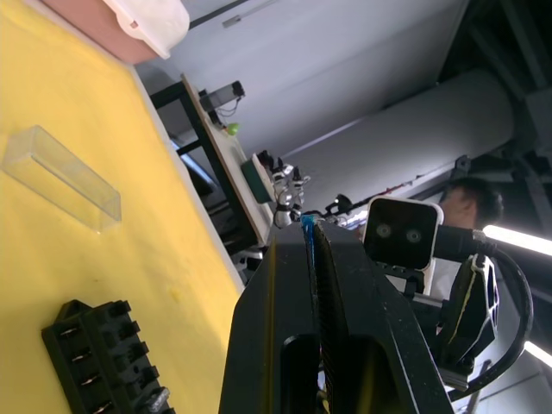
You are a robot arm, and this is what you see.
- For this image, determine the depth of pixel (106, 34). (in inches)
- About 19.1 inches.
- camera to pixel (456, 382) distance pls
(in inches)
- 6.8 inches from the camera.
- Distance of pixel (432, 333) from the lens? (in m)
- Approximately 0.180 metres.
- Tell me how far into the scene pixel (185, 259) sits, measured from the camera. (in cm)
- Around 43.2 centimetres.
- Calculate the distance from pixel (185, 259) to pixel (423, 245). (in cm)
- My estimate is 30.9 centimetres.
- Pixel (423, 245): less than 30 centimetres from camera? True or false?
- true
